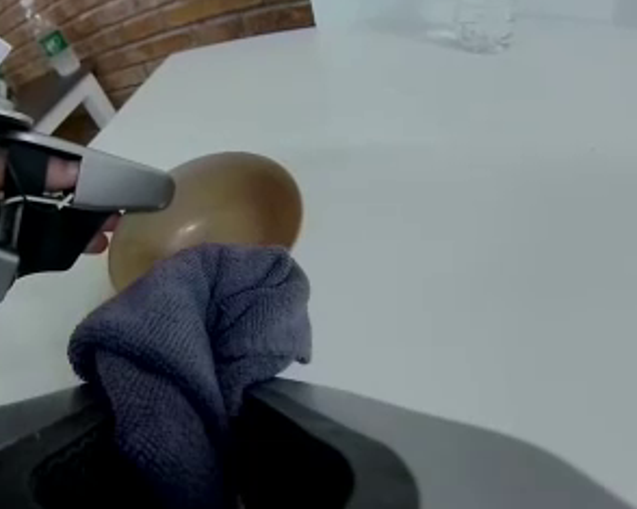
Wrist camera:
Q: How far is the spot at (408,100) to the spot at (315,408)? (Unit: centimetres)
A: 27.0 centimetres
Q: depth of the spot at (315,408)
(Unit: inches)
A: 3.4 inches
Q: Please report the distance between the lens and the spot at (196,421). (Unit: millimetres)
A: 82 millimetres
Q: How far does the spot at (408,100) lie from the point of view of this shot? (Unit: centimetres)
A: 27.8 centimetres
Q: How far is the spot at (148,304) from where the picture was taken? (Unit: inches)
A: 3.4 inches
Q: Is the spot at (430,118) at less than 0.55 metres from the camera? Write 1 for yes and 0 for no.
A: 1
